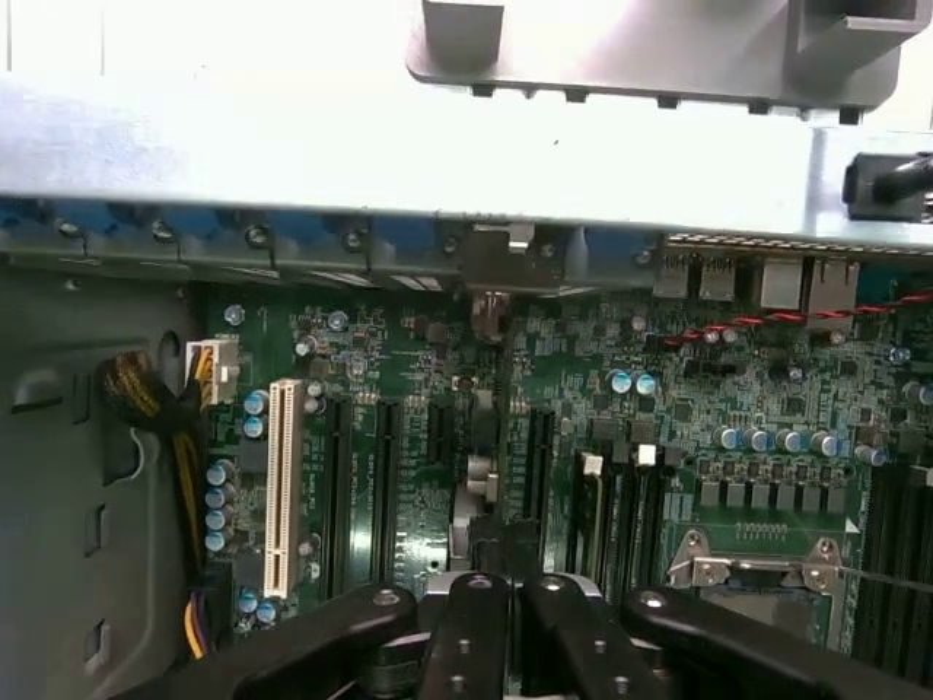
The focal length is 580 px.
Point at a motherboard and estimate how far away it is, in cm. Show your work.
Location: (704, 465)
Endpoints: (210, 454), (876, 474)
Size in pixels = sqrt((876 - 210)^2 + (474 - 454)^2) = 666 px
Physical size ≈ 27.5 cm
Distance = focal length * physical size / size in pixels = 580 * 27.5 / 666 = 23.9 cm
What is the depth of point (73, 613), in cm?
16.8
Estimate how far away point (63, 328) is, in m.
0.156
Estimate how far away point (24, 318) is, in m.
0.142
